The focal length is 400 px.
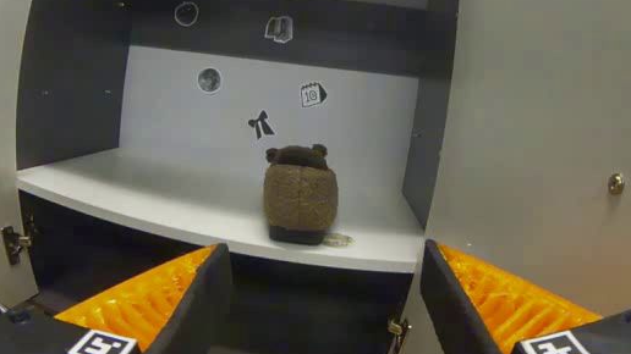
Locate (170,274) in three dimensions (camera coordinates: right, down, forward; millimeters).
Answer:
(-51, 42, 130)

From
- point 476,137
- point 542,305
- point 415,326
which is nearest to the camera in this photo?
point 542,305

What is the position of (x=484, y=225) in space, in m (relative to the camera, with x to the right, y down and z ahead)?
(0.107, 0.040, 0.234)

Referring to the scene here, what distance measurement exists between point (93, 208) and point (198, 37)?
39.3cm

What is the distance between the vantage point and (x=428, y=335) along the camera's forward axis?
0.980ft

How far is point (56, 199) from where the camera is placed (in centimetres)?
39.7

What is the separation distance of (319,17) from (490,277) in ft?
1.922

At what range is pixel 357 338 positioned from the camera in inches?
19.44

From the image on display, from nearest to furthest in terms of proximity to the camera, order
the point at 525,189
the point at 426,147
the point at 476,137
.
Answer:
the point at 525,189 → the point at 476,137 → the point at 426,147

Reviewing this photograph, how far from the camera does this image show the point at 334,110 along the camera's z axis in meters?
0.638

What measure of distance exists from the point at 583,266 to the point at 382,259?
25.0 cm

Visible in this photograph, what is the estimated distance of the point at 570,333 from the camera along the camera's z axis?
7.5 centimetres

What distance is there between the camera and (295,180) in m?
0.383

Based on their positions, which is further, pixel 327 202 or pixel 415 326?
pixel 327 202

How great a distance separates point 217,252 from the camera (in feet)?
0.501

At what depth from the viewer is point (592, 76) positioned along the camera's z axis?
0.415 ft

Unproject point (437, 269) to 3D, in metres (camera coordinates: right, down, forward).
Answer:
(0.044, 0.040, 0.137)

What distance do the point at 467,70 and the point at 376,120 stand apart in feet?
1.141

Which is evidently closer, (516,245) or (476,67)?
(516,245)

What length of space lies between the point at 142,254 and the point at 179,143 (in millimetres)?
241

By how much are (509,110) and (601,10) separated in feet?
0.333

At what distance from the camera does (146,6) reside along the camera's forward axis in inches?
23.82

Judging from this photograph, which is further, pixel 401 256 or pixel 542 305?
pixel 401 256
